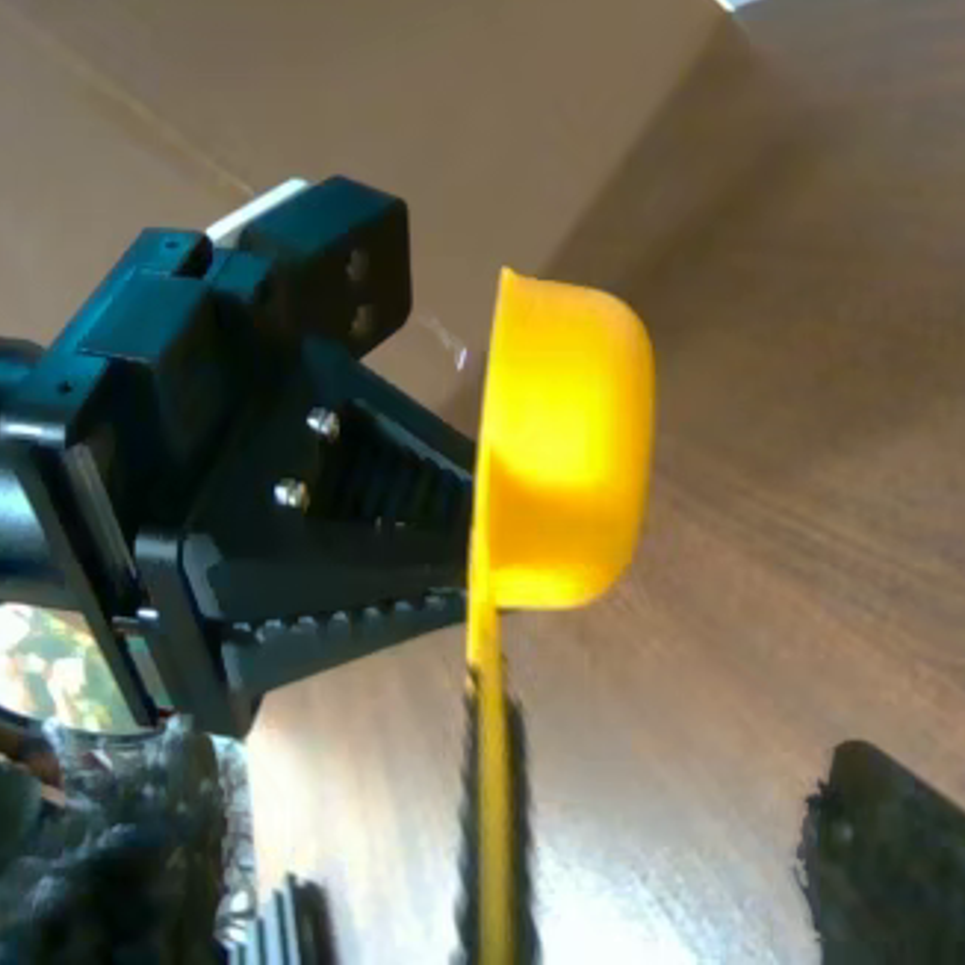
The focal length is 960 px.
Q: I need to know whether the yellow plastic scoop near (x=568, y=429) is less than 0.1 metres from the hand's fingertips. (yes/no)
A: Yes.
